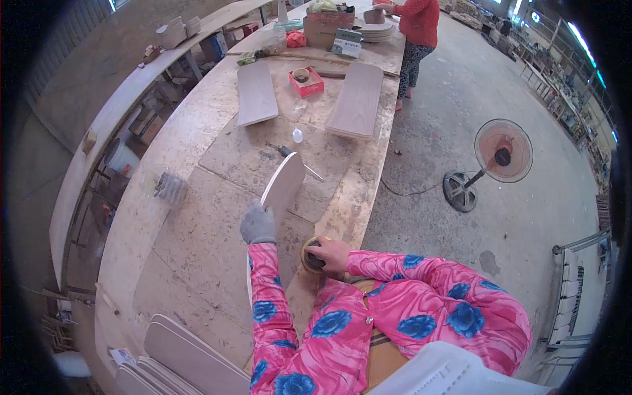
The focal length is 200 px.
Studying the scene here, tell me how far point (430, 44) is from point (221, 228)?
75.56 inches

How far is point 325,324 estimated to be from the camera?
0.27 m

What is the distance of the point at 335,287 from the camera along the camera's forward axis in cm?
49.6

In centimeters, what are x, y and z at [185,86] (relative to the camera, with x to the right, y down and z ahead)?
(-192.6, -160.0, 217.1)

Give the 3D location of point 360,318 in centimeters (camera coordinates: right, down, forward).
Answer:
(6.3, 17.6, 24.7)

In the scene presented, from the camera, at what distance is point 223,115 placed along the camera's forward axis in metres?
0.86

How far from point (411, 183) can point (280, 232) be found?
4.200 ft

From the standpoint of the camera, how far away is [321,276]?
0.58 m

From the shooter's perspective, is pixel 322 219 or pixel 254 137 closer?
pixel 322 219

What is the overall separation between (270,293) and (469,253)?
5.340 ft

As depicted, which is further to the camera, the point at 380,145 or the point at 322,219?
the point at 380,145

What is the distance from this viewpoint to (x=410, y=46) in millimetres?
1201

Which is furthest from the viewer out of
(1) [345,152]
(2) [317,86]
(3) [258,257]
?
(2) [317,86]

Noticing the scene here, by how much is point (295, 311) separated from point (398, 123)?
69.73 inches

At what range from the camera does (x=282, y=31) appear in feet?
3.10

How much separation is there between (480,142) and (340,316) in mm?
1361

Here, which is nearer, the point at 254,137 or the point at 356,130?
the point at 356,130

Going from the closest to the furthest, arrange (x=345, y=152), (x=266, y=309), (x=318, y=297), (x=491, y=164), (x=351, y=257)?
1. (x=266, y=309)
2. (x=351, y=257)
3. (x=318, y=297)
4. (x=345, y=152)
5. (x=491, y=164)

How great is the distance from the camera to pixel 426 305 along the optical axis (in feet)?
0.70

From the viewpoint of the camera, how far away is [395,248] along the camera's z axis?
52.55 inches

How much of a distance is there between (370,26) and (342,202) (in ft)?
3.49

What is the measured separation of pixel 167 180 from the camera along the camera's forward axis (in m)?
0.60

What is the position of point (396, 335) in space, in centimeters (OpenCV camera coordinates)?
(9.0, 15.7, 17.5)
